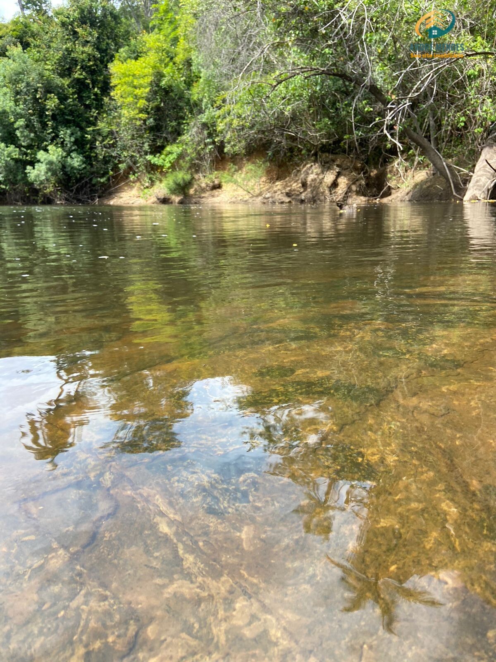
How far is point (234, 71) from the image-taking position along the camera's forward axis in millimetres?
15203

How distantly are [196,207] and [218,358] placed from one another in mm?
19258

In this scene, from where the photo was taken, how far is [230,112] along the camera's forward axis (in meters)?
17.4

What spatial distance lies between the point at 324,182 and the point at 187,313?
18235 millimetres

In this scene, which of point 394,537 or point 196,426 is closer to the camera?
point 394,537

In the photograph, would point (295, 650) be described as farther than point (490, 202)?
No

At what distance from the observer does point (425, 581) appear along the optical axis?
952 millimetres

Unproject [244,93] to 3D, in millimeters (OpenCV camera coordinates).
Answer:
(-98, -7539, 14641)

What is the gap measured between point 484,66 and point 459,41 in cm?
183

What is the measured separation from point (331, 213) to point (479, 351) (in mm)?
12131

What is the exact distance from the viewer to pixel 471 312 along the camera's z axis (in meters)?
2.88

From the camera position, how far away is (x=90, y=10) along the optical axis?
2883cm

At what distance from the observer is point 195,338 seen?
2604 mm

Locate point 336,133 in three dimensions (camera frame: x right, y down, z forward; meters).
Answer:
(3.72, -8.34, 19.45)

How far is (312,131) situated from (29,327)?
1852cm

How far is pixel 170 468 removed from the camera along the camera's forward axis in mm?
1364

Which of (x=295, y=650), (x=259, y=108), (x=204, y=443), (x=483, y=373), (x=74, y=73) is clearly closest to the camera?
(x=295, y=650)

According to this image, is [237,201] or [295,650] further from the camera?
[237,201]

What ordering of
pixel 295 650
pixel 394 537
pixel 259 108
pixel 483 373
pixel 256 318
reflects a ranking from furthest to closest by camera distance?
1. pixel 259 108
2. pixel 256 318
3. pixel 483 373
4. pixel 394 537
5. pixel 295 650

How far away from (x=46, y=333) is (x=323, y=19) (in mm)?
12217

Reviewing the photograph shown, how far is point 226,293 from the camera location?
3.73 m

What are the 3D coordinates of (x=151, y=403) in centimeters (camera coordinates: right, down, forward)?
(-38, 28, 181)

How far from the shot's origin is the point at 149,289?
13.1 feet
